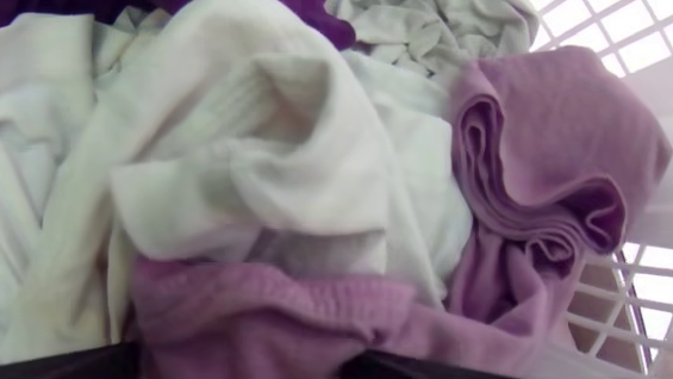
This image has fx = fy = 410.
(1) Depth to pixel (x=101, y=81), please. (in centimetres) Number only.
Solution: 13.1
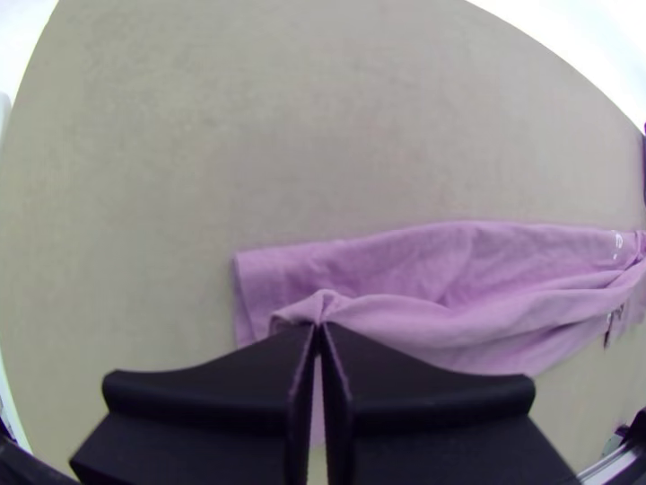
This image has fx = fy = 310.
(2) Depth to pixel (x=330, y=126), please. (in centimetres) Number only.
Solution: 19.3
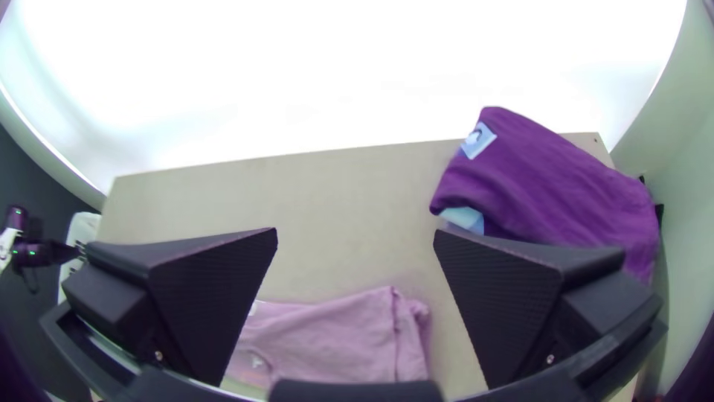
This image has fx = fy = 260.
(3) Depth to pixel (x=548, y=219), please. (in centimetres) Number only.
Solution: 20.0
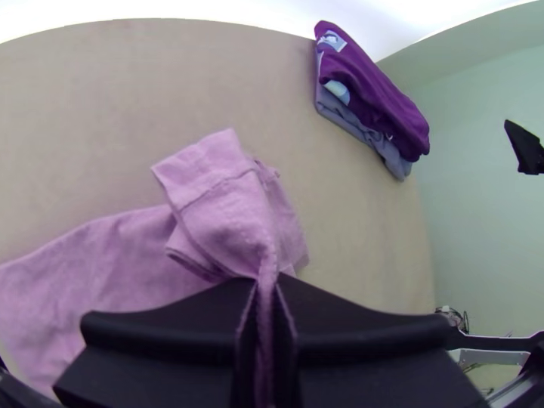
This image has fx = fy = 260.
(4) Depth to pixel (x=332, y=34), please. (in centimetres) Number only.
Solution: 37.8
